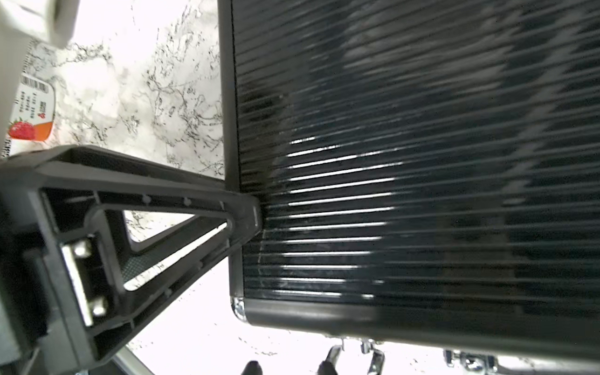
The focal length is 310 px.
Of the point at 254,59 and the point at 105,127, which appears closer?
the point at 254,59

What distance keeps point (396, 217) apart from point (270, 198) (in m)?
0.06

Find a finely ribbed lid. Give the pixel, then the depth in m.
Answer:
[484,127], 0.110 m

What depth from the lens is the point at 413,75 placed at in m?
0.12

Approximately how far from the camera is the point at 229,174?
15.5cm

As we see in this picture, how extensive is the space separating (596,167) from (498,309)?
0.05 m

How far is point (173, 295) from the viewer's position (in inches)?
4.80

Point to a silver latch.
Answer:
[362, 369]

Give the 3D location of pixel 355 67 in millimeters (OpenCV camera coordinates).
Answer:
(23, -45, 132)

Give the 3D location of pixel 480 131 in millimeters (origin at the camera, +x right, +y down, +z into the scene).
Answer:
(62, -17, 110)

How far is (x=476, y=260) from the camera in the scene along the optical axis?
10.7 cm

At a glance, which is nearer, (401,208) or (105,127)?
(401,208)

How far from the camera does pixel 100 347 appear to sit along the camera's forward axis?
0.10 m

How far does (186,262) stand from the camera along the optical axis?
12.7 cm

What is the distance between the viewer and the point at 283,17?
0.490 ft

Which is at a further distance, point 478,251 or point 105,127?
point 105,127

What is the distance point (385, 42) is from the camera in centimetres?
12.7

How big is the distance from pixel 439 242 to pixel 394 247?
16 mm

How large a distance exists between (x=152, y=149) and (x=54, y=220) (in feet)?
0.65
